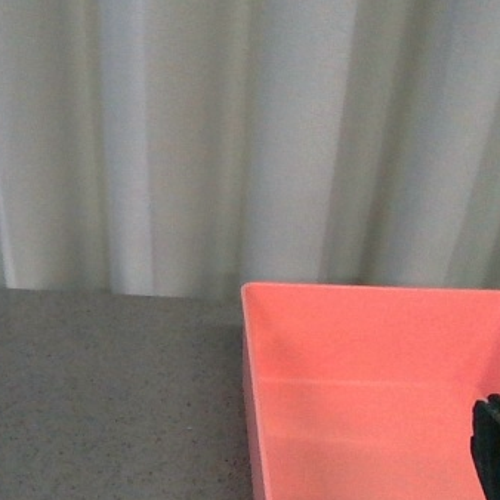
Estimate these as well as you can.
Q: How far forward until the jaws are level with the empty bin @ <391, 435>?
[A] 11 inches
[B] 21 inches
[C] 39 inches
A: [A]
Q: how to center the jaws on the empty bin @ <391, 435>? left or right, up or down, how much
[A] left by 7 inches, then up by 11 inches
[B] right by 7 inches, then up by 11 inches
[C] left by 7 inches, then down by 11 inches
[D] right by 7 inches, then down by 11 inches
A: [D]
